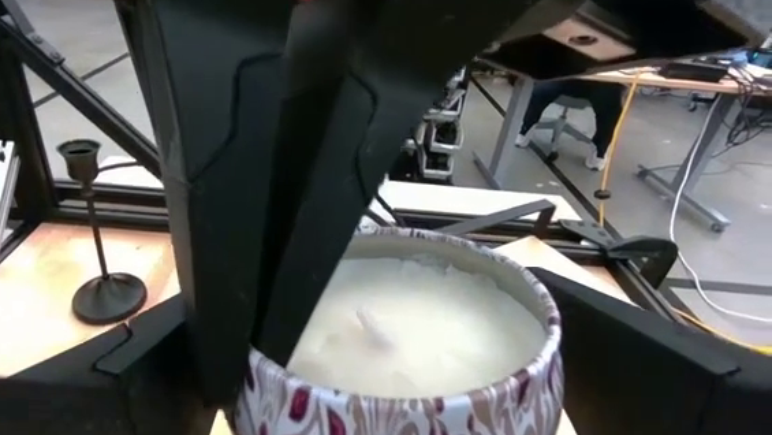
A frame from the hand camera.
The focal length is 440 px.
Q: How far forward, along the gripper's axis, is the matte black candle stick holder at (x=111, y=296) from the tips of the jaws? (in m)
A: about 0.282 meters
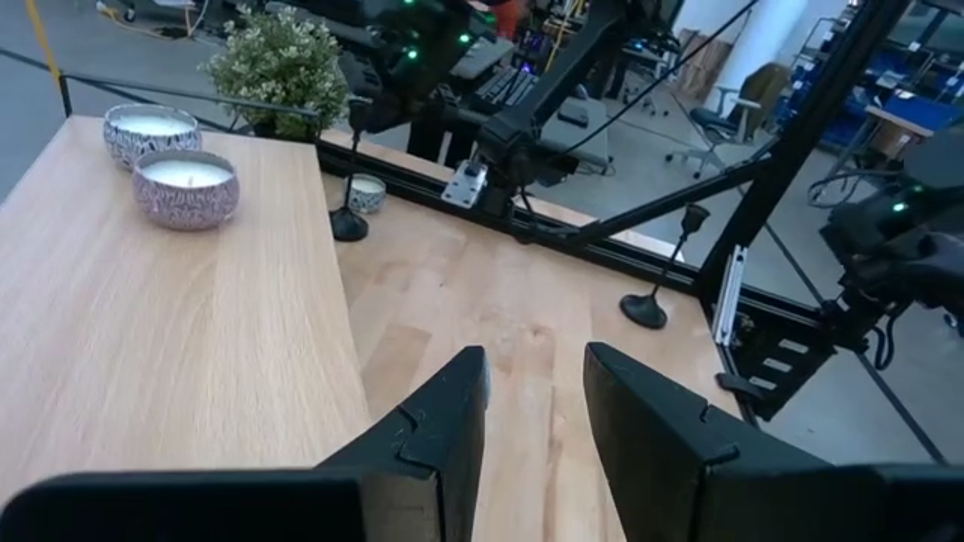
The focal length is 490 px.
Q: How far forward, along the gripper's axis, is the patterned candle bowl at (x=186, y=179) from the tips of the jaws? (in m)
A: about 0.230 meters
